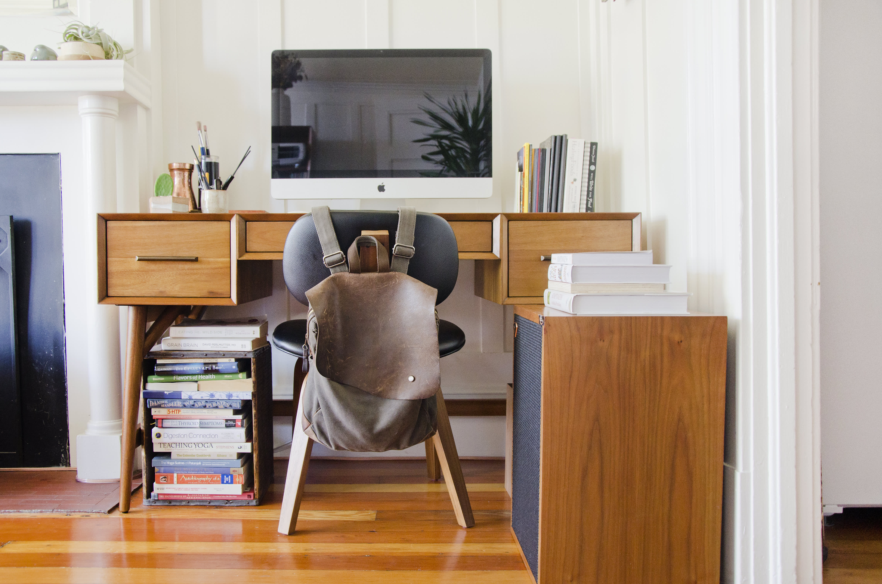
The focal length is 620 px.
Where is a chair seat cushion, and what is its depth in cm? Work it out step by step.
Location: (297, 338)
Edges: (273, 336), (465, 338)
Span in pixels = √((465 - 273)² + (338 - 336)²) = 192 px
True span ≈ 48.4 cm
Distance from the camera = focal length × true span / span in pixels = 620 × 48.4 / 192 = 156.3 cm
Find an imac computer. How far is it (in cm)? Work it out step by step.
Location: (382, 124)
Edges: (273, 124), (491, 123)
Span in pixels = √((491 - 273)² + (124 - 123)²) = 218 px
True span ≈ 65.9 cm
Distance from the camera = focal length × true span / span in pixels = 620 × 65.9 / 218 = 187.4 cm
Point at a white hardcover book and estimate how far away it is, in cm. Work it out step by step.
Location: (618, 303)
Edges: (546, 301), (685, 304)
Span in pixels = √((685 - 546)² + (304 - 301)²) = 139 px
True span ≈ 28.3 cm
Distance from the camera = focal length × true span / span in pixels = 620 × 28.3 / 139 = 126.2 cm
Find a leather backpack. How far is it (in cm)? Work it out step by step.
Location: (370, 346)
Edges: (368, 236), (371, 450)
Span in pixels = √((371 - 368)² + (450 - 236)²) = 214 px
True span ≈ 45.5 cm
Distance from the camera = focal length × true span / span in pixels = 620 × 45.5 / 214 = 131.8 cm
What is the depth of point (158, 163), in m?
2.00
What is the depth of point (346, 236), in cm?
134.7
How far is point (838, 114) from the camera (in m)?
1.40
